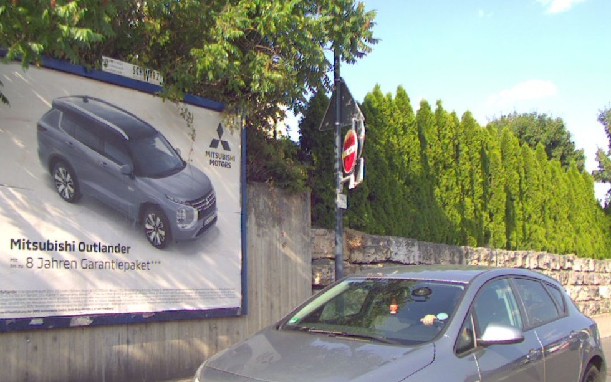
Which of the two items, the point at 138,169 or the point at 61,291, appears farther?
the point at 138,169

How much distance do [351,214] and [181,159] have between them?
14.3 feet

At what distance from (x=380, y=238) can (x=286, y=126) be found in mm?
2575

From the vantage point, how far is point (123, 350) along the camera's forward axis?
266 inches

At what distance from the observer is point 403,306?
4992 millimetres

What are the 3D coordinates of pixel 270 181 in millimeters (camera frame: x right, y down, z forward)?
(-530, -133, 9138)

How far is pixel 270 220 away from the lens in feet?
29.6

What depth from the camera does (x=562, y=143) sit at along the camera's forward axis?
3717cm

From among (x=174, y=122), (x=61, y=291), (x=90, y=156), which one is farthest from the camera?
(x=174, y=122)

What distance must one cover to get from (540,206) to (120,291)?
15.4m

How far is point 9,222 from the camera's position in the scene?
5822mm

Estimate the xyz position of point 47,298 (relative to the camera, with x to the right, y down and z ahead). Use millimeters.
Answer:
(-2663, 1058, 6027)

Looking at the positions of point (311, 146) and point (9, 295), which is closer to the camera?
point (9, 295)

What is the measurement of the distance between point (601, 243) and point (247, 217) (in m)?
19.0

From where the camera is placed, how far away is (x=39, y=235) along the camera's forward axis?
239 inches

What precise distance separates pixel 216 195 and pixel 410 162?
20.6 ft

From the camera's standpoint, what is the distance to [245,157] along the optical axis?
8550mm

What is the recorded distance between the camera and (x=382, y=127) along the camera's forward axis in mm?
12741

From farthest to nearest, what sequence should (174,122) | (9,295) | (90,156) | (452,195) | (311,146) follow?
(452,195) → (311,146) → (174,122) → (90,156) → (9,295)

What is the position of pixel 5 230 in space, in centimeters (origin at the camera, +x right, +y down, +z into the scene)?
(-297, 36, 578)

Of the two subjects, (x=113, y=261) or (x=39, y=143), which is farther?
(x=113, y=261)

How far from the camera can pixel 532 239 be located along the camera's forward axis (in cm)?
1857

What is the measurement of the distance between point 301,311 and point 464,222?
1040cm
